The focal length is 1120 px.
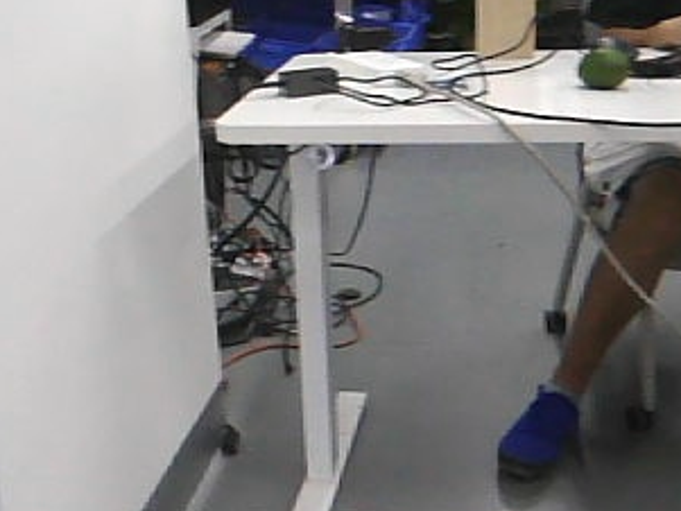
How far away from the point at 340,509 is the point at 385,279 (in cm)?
115.3

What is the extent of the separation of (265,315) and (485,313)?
529 mm

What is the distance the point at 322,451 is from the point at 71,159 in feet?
2.34

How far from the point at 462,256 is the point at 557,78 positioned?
1478 mm

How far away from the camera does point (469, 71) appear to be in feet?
5.69

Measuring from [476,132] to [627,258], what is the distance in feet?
1.82

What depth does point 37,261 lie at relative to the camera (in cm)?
134.9

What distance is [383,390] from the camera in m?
2.34

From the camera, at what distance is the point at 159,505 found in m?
1.78

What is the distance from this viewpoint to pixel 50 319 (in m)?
1.38

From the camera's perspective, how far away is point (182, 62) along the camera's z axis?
6.183 ft

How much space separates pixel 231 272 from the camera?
2627 millimetres

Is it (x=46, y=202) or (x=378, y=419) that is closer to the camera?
(x=46, y=202)

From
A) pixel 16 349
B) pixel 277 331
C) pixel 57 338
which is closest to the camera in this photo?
pixel 16 349

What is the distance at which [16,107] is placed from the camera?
4.254 feet

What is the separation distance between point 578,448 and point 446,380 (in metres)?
0.38

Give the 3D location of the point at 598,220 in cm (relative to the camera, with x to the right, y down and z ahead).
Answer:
(46.5, -6.2, 205.2)

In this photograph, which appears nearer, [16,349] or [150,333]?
[16,349]

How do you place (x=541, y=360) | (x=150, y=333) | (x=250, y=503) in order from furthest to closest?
(x=541, y=360) > (x=250, y=503) > (x=150, y=333)

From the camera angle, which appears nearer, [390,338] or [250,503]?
[250,503]

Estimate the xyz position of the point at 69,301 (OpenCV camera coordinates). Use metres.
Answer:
(-0.352, 0.061, 1.437)

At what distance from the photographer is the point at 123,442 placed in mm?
1624

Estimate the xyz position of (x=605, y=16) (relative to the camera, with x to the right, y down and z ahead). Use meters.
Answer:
(0.423, -0.382, 1.846)
